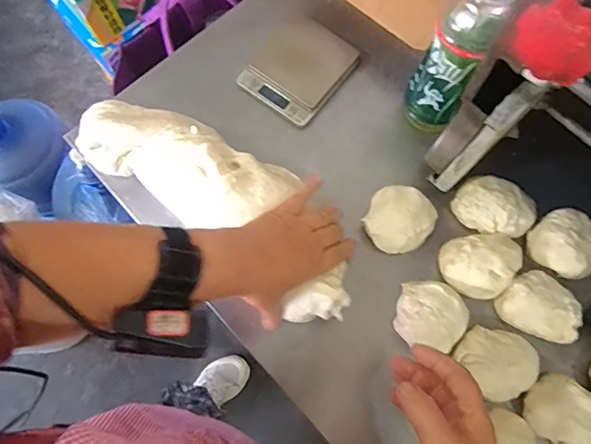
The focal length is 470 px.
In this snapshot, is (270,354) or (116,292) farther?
(270,354)

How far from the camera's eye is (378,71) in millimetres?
602

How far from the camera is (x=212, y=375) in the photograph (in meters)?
1.208

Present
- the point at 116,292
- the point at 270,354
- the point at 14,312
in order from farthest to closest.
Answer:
the point at 270,354 → the point at 116,292 → the point at 14,312

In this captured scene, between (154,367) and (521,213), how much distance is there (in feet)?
3.357

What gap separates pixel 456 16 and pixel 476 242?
0.226 metres

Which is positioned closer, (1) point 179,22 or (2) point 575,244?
(2) point 575,244

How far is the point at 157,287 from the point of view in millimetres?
369

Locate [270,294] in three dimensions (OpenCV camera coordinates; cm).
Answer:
(-2.3, 6.8, 44.3)

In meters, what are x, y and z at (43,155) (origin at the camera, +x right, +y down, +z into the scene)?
(-0.564, -0.148, 1.055)

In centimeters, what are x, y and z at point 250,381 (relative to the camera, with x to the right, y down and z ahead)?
(-11.7, 40.9, 121.4)

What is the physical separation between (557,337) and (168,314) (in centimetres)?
38.2

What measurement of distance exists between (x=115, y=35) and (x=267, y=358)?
0.646 meters

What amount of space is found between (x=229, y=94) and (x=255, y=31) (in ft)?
0.292

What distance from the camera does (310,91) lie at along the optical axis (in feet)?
1.888

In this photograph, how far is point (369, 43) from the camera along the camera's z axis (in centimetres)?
60.2

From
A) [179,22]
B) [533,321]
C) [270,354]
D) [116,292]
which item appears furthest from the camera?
[179,22]

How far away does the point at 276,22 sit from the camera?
611 millimetres

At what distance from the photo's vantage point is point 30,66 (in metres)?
1.540

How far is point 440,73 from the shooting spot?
47.3cm

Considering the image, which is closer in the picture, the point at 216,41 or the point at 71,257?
the point at 71,257

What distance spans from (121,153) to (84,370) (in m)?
0.944

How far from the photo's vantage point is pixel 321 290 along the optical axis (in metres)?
0.460
